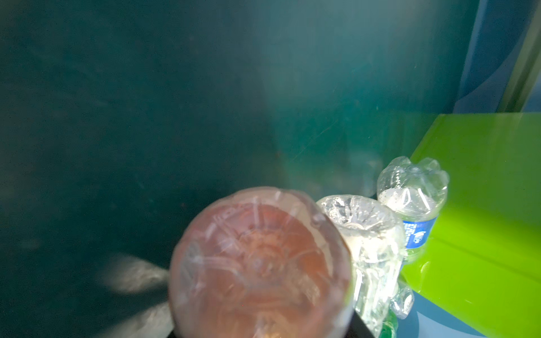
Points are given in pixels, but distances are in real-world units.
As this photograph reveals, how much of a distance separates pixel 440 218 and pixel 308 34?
251 mm

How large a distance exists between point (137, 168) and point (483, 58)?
0.55 meters

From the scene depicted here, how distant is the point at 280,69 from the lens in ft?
0.30

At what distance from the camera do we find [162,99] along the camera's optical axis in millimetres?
64

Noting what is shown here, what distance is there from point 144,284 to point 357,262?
105 mm

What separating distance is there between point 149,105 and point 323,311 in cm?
8.4

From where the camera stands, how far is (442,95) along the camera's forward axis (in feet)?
0.99

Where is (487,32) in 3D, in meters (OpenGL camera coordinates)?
(0.365, 0.234, -0.315)

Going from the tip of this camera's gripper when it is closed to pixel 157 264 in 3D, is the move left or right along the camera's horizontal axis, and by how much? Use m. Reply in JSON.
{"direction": "left", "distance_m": 0.045}

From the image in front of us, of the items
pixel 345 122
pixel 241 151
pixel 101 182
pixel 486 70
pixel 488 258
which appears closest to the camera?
pixel 101 182

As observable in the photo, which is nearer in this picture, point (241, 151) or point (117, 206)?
point (117, 206)

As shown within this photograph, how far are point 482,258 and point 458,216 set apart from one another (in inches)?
1.97

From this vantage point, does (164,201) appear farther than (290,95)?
No

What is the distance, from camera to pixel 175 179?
0.07m

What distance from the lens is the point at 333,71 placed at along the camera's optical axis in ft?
0.38

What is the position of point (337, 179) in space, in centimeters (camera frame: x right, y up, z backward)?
(5.9, 0.3, -15.9)

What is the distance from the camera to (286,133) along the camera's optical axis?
4.19 inches

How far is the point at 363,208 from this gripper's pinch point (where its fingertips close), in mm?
80

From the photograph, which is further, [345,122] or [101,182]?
[345,122]

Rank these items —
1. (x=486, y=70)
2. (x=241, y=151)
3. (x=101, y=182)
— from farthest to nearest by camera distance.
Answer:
(x=486, y=70)
(x=241, y=151)
(x=101, y=182)

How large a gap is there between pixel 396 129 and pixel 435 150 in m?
0.12

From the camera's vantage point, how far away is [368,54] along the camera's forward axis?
13.7 cm

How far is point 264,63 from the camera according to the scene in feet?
0.28

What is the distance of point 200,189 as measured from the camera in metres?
0.08

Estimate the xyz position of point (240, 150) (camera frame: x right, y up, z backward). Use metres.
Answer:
(-0.013, 0.014, -0.090)

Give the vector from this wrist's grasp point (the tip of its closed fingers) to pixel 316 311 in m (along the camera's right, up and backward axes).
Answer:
(0.017, 0.013, 0.034)

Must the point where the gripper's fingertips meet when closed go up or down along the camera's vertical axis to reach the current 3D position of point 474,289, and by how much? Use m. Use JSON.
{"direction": "down", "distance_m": 0.076}
